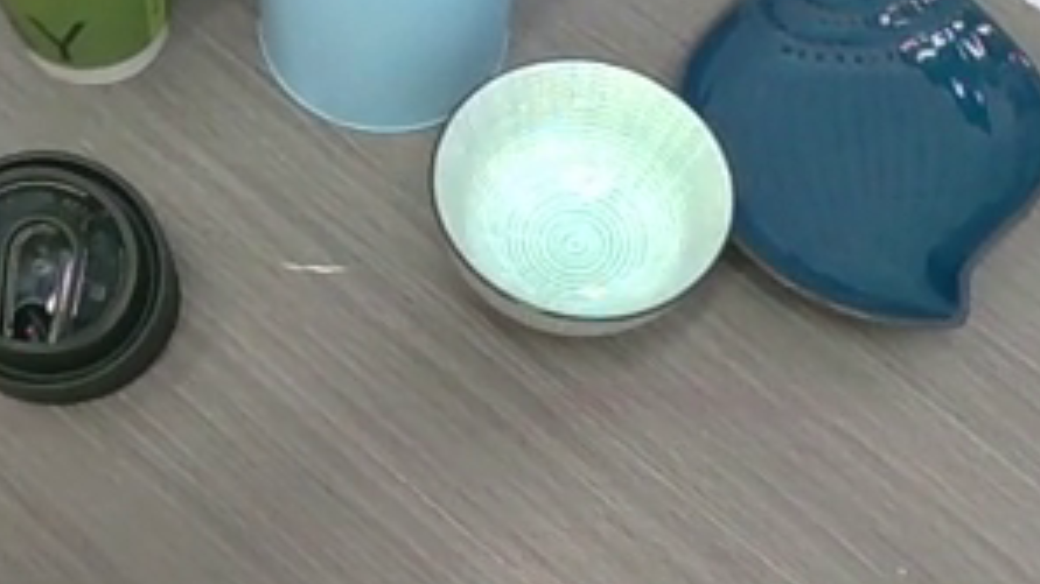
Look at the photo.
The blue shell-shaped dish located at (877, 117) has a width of 146 mm.
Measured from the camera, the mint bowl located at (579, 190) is 535 mm away.
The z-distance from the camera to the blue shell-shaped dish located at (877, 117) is 569 mm.
